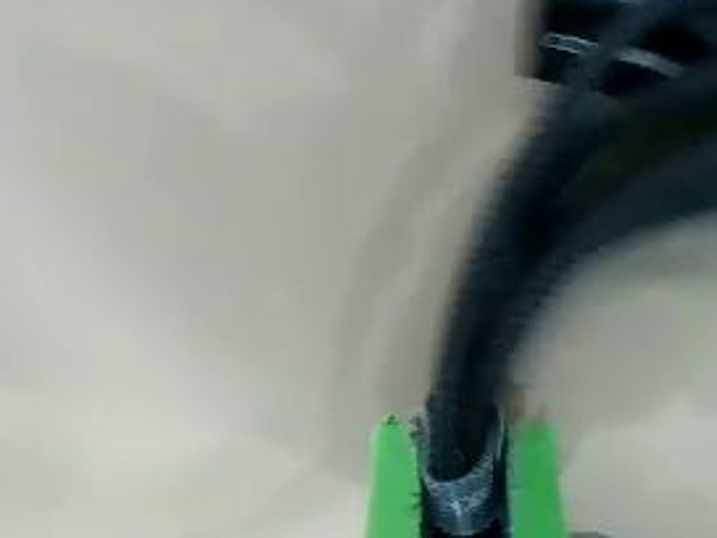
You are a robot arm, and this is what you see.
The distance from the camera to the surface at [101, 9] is 14.0cm.
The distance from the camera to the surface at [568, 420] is 15.7cm.
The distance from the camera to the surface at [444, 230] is 14.6cm.
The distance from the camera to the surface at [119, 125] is 14.6cm.
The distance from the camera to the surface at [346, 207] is 14.7cm.
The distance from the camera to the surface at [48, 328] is 16.2cm.
